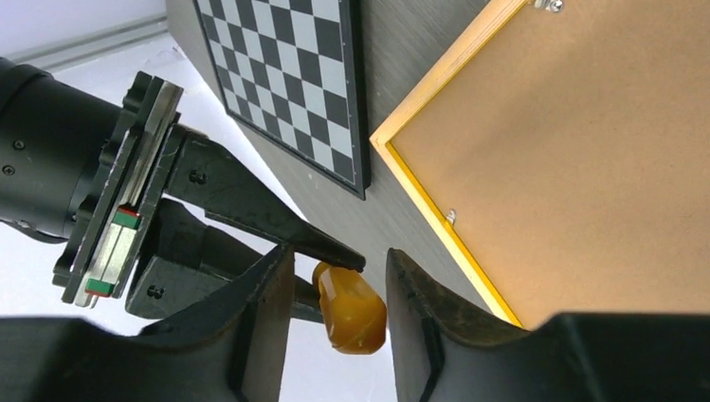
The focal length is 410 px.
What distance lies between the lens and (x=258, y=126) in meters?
0.58

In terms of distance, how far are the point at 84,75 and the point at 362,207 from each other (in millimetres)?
529

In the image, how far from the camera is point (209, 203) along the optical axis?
0.445 feet

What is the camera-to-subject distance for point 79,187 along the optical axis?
0.458 ft

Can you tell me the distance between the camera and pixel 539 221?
1.020 ft

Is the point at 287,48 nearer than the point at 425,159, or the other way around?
the point at 425,159

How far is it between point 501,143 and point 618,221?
9.0 centimetres

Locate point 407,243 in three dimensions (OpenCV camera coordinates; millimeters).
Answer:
(61, 50, 482)

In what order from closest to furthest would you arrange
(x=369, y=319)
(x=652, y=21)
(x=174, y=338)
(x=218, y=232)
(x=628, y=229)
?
1. (x=174, y=338)
2. (x=369, y=319)
3. (x=218, y=232)
4. (x=652, y=21)
5. (x=628, y=229)

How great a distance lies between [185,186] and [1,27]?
0.65 metres

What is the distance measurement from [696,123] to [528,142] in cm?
9.3

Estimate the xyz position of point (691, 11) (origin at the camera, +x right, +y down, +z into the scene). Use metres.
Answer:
(0.153, -0.086, 0.189)

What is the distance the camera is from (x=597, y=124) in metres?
0.24

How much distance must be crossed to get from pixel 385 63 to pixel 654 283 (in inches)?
10.23

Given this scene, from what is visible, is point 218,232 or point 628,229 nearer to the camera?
point 218,232

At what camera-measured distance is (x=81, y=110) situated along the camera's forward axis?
0.14 m

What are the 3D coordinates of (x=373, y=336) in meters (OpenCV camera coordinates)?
(0.005, 0.036, 0.110)

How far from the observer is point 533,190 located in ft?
0.99

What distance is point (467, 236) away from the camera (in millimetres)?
380

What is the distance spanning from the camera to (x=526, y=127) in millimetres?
280

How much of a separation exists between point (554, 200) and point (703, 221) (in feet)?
0.27

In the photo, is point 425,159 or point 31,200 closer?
point 31,200

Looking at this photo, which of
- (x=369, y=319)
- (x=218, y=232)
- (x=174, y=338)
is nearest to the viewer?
(x=174, y=338)
